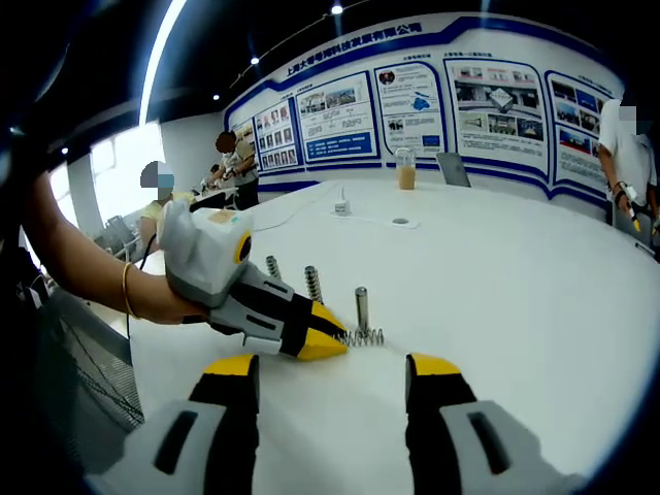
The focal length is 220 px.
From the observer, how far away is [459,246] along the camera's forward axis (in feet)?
1.18

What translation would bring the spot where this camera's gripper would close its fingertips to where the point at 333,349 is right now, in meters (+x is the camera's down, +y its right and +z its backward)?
(0.027, -0.004, -0.065)

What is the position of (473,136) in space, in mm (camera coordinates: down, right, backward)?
(-1078, 1275, -1455)

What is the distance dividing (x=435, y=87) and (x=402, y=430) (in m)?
2.33

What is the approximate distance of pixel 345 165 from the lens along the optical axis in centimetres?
255.8

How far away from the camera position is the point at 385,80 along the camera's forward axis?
65.81 inches

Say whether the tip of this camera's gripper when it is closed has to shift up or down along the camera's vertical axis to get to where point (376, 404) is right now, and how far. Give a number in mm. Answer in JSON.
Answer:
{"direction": "down", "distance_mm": 62}

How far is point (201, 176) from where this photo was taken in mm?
3897

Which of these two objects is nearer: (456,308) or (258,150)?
(456,308)

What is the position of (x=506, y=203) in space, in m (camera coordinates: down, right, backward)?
(-0.185, 0.625, -0.584)

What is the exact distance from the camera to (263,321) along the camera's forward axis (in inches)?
6.74

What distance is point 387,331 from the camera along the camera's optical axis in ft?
0.72

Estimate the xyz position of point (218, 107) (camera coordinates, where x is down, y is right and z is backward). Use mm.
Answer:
(-3357, -2641, -3578)

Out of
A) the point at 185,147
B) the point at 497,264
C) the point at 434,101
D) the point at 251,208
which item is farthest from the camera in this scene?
the point at 185,147

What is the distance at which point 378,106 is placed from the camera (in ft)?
6.19

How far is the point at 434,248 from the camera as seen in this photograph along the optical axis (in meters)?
0.37

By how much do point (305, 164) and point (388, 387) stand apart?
10.438 ft

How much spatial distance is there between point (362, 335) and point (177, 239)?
19.2cm

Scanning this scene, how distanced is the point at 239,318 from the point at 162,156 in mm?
4983

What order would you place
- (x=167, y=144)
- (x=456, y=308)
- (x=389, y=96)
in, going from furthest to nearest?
(x=167, y=144)
(x=389, y=96)
(x=456, y=308)

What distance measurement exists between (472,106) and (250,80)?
3625 millimetres

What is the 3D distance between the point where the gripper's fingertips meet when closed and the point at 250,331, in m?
0.08

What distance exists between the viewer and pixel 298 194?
993 millimetres

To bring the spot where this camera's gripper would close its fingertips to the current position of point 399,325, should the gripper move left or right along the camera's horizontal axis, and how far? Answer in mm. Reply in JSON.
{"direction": "right", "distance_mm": 69}

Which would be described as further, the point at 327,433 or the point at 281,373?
the point at 281,373

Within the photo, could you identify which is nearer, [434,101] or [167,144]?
[434,101]

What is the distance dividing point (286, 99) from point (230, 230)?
3.37 m
